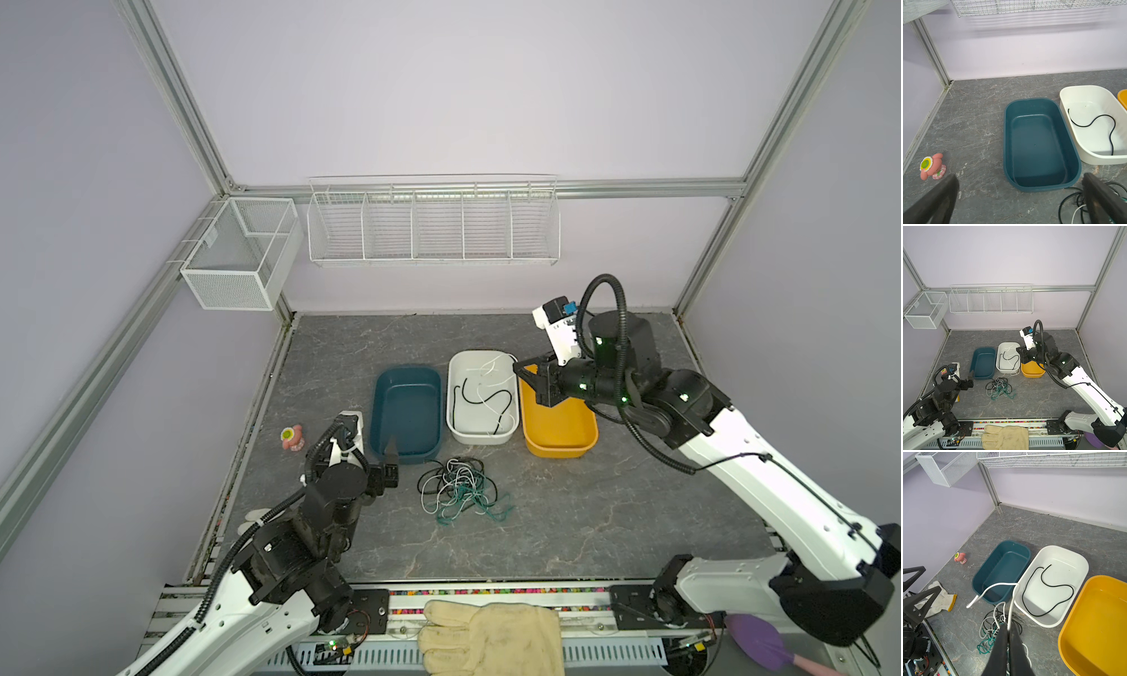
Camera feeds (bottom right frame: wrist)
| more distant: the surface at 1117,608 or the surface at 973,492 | the surface at 973,492 |
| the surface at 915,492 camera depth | 50.3 cm |
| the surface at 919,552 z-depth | 60.1 cm |
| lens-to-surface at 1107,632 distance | 35.8 cm |
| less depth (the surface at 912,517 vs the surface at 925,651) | the surface at 925,651 |
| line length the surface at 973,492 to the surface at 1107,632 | 83.2 cm |
